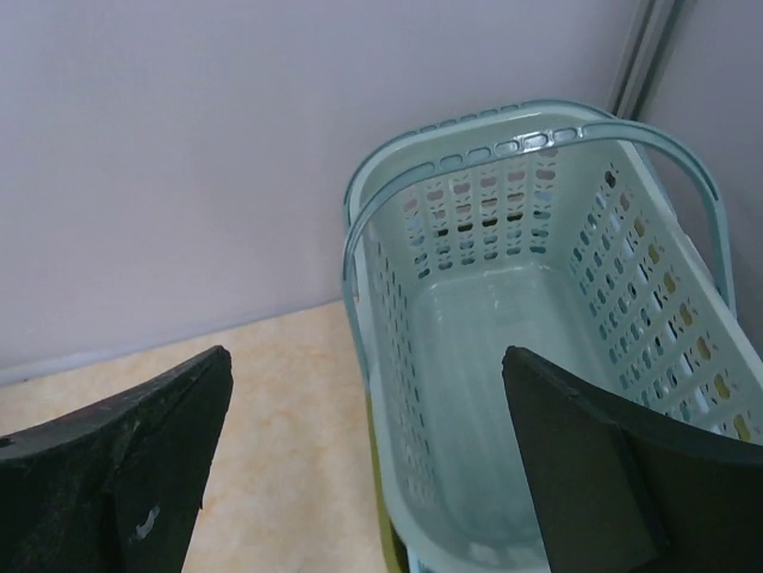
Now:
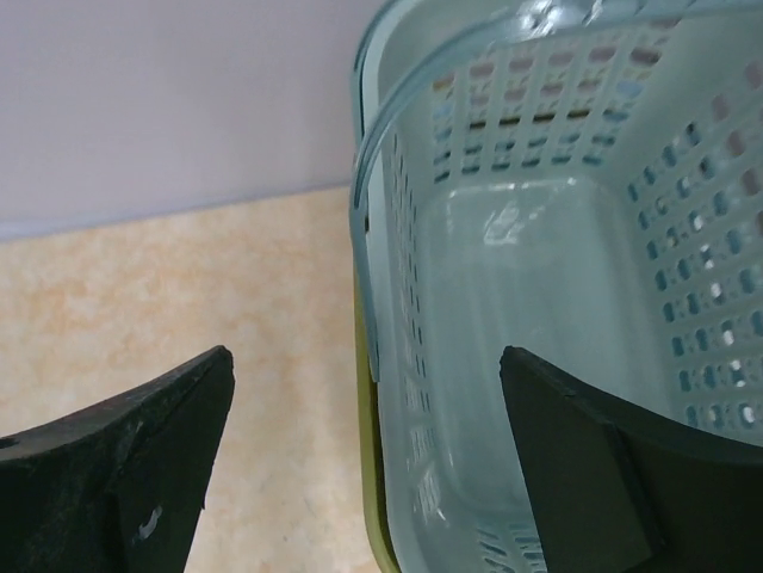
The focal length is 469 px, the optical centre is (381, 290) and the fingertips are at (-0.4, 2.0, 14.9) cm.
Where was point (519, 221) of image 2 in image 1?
[489, 300]
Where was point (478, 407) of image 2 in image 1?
[477, 456]
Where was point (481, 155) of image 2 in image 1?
[451, 254]
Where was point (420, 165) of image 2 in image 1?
[404, 265]
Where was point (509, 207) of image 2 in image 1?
[481, 290]
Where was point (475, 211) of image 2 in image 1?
[454, 296]
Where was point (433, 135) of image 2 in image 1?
[410, 243]
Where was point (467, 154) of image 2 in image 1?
[440, 254]
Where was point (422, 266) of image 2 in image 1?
[415, 342]
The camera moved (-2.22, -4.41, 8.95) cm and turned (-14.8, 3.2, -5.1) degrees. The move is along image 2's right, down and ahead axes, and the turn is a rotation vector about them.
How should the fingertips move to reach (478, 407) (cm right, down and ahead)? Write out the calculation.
In image 1: (477, 456)
Lens distortion: small
Without the rotation = (477, 456) rotated by (14.8, -3.2, 5.1) degrees = (436, 334)
Parallax in y = 334 - 407 = -73 px
Pixels from centre = 334 - 290 = 44 px
Depth = (focal length · move down - pixels from centre · move ahead) / parallax = (469 · (-4.41) - 44 · 8.95) / (-73) = (-2068.29 - 393.8) / (-73) = -2462.09 / (-73) = 33.7 cm
Right of the camera = (x - centre x) · depth / focal length = (478 - 381) · 33.7 / 469 = 7.0 cm
Down from the camera = (y - centre y) · depth / focal length = (407 - 290) · 33.7 / 469 = 8.4 cm
Offset = (right, down, depth) - fingertips = (7.0, 8.4, 33.7) - (-0.4, 2.0, 14.9) = (7.4, 6.4, 18.8) cm
Between the fingers? no
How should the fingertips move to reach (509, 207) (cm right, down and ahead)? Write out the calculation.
In image 1: (481, 290)
Lens distortion: small
Without the rotation = (481, 290) rotated by (14.8, -3.2, 5.1) degrees = (462, 175)
Parallax in x = 462 - 509 = -47 px
Pixels from centre = 462 - 381 = 81 px
Depth = (focal length · move right - pixels from centre · move ahead) / parallax = (469 · (-2.22) - 81 · 8.95) / (-47) = (-1041.18 - 724.95) / (-47) = -1766.13 / (-47) = 37.6 cm
Right of the camera = (x - centre x) · depth / focal length = (509 - 381) · 37.6 / 469 = 10.3 cm
Down from the camera = (y - centre y) · depth / focal length = (207 - 290) · 37.6 / 469 = -6.7 cm
Offset = (right, down, depth) - fingertips = (10.3, -6.7, 37.6) - (-0.4, 2.0, 14.9) = (10.7, -8.7, 22.7) cm
Between the fingers? no
